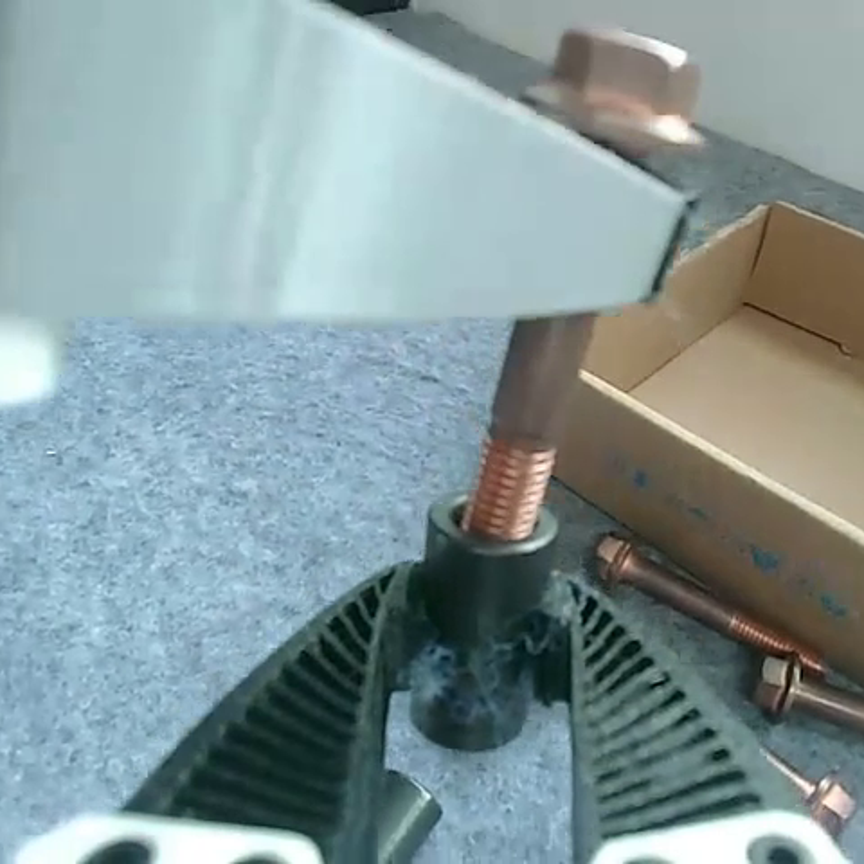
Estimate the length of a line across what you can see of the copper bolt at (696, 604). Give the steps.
Actual size ~ 7.2 cm
Endpoints: (599, 555), (822, 667)
Apparent size = sqrt((822 - 599)**2 + (667 - 555)**2) = 250 px
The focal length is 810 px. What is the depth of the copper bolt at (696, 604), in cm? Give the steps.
Distance from the camera = focal length * actual size / apparent size = 810 * 7.2 / 250 = 23.3 cm
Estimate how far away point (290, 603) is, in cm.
25.2
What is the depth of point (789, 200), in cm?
47.9
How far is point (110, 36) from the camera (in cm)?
4.6
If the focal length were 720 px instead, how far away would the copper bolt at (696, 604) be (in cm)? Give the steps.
Distance from the camera = focal length * actual size / apparent size = 720 * 7.2 / 250 = 20.7 cm
